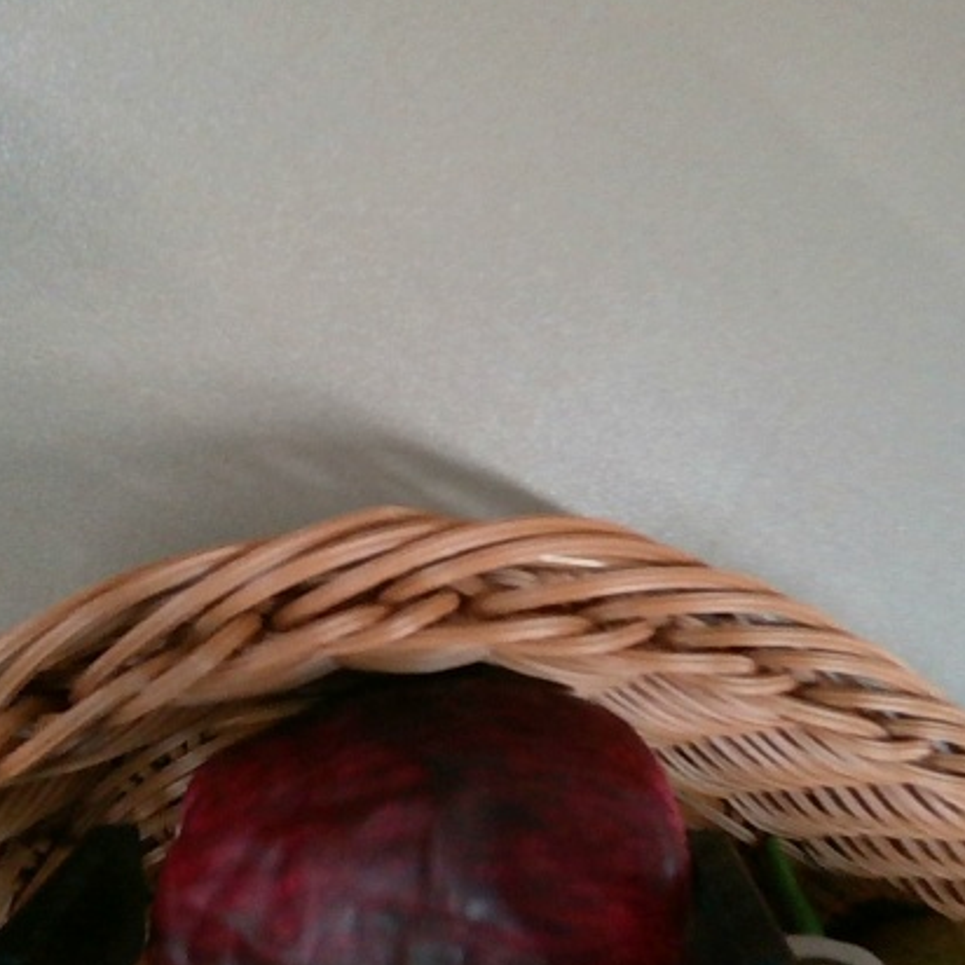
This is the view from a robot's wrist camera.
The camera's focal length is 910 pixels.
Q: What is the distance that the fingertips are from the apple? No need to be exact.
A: 5 centimetres
